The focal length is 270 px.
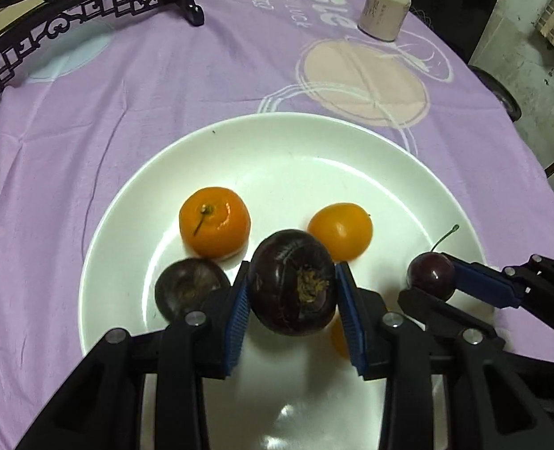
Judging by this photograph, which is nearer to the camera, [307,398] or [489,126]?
[307,398]

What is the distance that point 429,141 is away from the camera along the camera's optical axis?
0.233 meters

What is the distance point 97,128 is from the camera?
19.4 cm

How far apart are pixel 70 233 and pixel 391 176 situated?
9.43 inches

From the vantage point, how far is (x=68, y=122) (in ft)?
0.647

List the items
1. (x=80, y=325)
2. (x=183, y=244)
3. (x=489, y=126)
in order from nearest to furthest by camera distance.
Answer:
(x=80, y=325) → (x=183, y=244) → (x=489, y=126)

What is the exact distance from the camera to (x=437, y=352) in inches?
2.58

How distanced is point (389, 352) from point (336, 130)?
0.511 feet

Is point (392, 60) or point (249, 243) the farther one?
point (392, 60)

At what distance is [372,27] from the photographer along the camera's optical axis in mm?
304

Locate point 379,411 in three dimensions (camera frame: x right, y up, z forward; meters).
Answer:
(0.062, -0.121, 0.135)

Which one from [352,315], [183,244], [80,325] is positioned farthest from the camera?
[183,244]

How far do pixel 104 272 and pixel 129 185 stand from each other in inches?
2.06

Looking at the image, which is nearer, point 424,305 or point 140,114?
point 424,305

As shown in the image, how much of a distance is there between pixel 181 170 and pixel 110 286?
82mm

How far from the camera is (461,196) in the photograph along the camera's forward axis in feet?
0.693

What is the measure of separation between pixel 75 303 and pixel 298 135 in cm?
19.4

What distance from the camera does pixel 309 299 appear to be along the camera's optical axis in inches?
4.07

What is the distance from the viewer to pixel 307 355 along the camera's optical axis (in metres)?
0.147

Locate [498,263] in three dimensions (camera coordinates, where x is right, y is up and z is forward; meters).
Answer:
(0.200, -0.042, 0.188)

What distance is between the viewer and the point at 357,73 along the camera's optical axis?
0.861ft

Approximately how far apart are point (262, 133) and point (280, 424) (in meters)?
0.185

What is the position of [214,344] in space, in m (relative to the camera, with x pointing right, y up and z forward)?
(-0.018, -0.035, 0.073)
